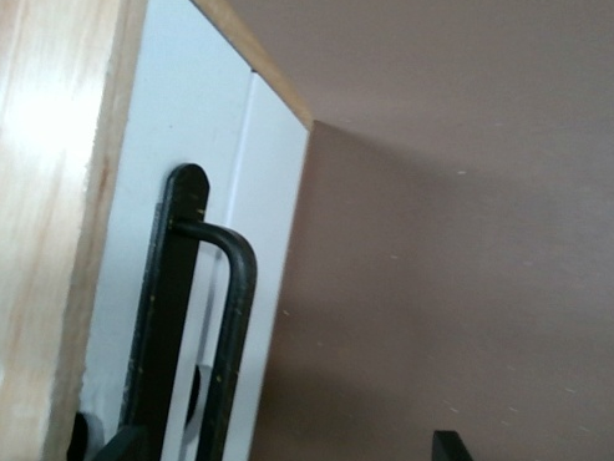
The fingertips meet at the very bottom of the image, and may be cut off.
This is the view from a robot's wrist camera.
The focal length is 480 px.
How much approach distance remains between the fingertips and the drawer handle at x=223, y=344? 15mm
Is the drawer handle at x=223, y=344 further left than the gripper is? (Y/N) Y
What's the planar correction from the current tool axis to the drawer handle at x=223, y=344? left by 25mm / up by 36mm
